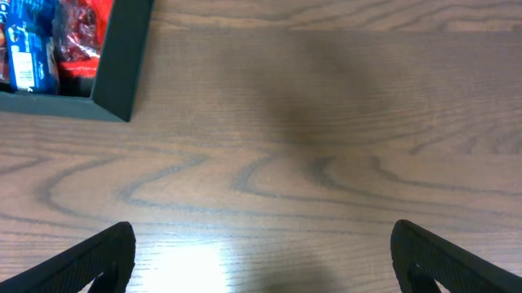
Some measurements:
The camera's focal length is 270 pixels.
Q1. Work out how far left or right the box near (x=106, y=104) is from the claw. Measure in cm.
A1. left: 15.8 centimeters

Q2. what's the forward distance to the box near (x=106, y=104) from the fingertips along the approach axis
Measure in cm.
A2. around 19.1 centimeters

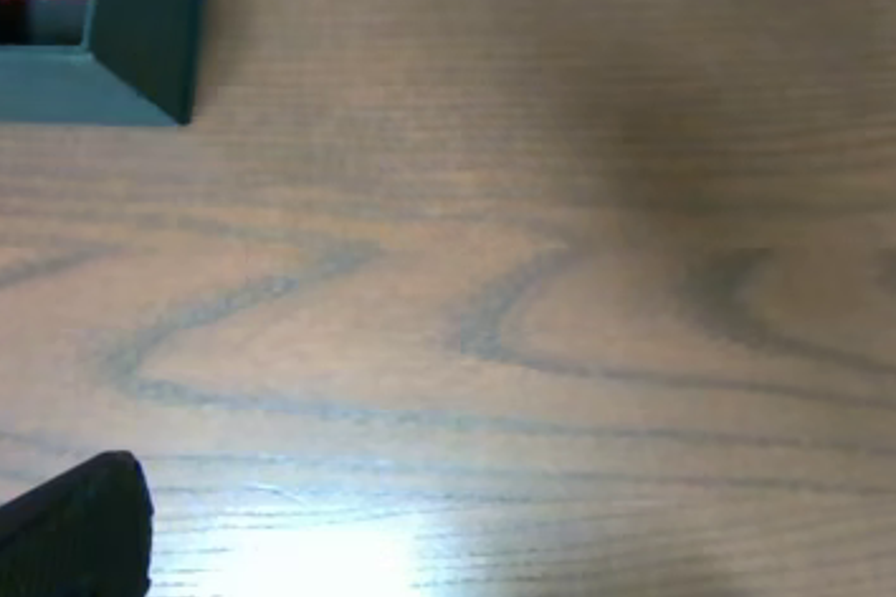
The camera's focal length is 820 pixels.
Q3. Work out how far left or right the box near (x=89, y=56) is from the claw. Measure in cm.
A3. left: 13.7 centimeters

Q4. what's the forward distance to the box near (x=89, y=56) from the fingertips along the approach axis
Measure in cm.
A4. around 17.5 centimeters

